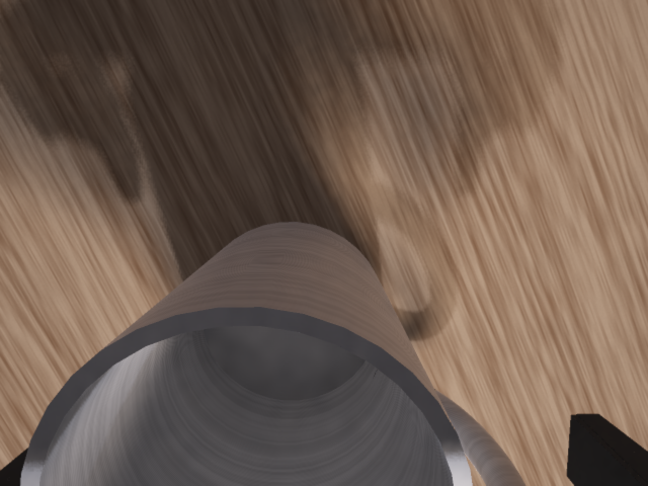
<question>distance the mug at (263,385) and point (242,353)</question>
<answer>~1.5 cm</answer>
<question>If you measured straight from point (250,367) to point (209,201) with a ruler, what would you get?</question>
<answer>~6.6 cm</answer>
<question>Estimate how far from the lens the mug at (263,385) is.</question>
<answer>Somewhere near 18.0 cm.</answer>
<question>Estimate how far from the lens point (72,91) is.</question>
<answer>16.5 cm, roughly.</answer>
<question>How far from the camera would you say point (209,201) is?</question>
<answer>About 17.2 cm.</answer>
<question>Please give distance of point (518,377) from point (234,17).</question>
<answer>That's roughly 17.6 cm.</answer>
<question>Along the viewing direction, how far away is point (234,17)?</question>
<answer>Estimated at 16.1 cm.</answer>
